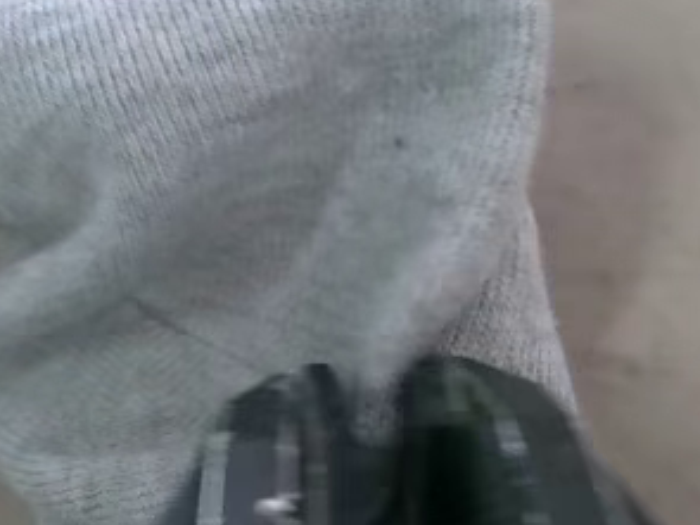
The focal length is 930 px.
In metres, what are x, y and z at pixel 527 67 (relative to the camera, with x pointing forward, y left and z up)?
(0.100, -0.018, 0.020)

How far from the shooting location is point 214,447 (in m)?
0.078

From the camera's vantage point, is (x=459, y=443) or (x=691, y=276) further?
(x=691, y=276)

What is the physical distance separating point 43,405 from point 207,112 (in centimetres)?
4.4

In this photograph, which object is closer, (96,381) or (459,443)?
(459,443)

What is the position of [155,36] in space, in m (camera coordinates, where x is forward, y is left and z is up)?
(0.103, 0.022, 0.025)

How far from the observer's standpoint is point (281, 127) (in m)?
0.106

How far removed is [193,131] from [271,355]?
0.027 meters

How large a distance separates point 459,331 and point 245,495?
0.039 metres

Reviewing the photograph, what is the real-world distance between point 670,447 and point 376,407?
1.23 inches

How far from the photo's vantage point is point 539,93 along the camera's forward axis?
0.101 metres

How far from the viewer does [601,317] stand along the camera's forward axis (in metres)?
0.107

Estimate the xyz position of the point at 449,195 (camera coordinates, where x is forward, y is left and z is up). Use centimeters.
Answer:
(9.9, -1.0, 0.7)

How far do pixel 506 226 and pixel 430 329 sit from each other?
0.045 ft

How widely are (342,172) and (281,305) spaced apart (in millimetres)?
17

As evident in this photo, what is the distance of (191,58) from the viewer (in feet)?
0.337

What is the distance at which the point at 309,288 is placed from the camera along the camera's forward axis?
0.356ft

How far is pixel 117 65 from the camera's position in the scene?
10.3 cm

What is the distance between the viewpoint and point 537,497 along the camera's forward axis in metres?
0.071

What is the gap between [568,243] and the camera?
0.111 m

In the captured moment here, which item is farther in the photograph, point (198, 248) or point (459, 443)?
point (198, 248)
